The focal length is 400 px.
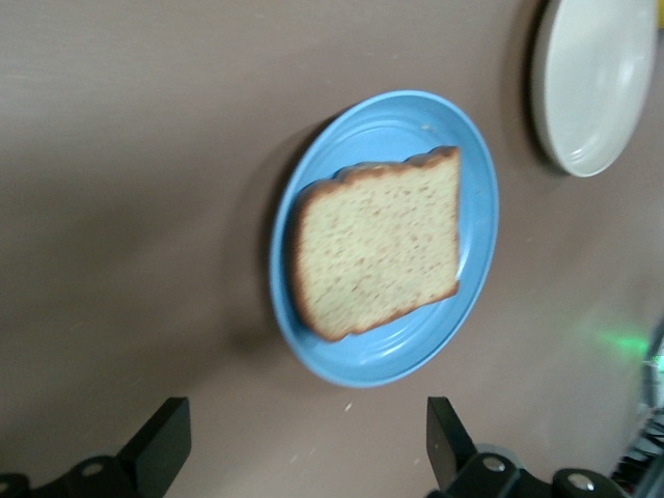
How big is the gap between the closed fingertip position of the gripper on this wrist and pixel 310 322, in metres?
0.086

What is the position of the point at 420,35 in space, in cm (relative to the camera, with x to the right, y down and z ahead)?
(5.8, -14.7, 27.0)

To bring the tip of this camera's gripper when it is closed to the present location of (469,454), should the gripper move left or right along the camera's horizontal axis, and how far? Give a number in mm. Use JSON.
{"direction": "right", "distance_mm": 48}

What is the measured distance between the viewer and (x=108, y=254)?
0.633 feet

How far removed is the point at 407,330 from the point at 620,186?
385mm

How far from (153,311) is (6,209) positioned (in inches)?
3.08

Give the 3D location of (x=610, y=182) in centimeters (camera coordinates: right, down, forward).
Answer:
(33.4, -8.6, 48.3)

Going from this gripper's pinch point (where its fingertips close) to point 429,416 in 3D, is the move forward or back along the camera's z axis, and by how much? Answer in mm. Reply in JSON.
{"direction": "back", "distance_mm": 22}

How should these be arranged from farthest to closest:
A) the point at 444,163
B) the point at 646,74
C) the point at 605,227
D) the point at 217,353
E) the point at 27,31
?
the point at 605,227, the point at 646,74, the point at 444,163, the point at 217,353, the point at 27,31

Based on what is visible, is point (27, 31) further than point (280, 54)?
No

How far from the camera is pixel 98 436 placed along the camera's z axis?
209mm

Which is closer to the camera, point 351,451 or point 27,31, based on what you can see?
point 27,31

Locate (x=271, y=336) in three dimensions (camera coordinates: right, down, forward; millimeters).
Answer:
(-41, 53, 257)

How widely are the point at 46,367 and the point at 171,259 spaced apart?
0.075 metres

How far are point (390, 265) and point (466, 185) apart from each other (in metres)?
0.090

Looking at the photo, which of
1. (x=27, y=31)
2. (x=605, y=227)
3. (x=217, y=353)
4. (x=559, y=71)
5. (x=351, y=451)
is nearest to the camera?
(x=27, y=31)

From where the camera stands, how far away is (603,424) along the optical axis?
684mm

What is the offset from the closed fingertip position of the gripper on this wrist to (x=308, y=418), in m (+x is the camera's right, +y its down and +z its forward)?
(-0.009, 0.058, 0.127)

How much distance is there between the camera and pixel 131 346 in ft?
0.684

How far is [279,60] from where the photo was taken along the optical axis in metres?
0.219

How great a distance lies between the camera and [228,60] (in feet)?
0.669

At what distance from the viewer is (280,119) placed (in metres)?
0.227

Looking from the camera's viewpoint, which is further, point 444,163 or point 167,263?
point 444,163

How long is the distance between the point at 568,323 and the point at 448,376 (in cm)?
22.7

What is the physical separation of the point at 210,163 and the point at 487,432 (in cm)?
41.9

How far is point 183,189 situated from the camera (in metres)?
0.205

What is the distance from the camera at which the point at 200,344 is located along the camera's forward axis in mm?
231
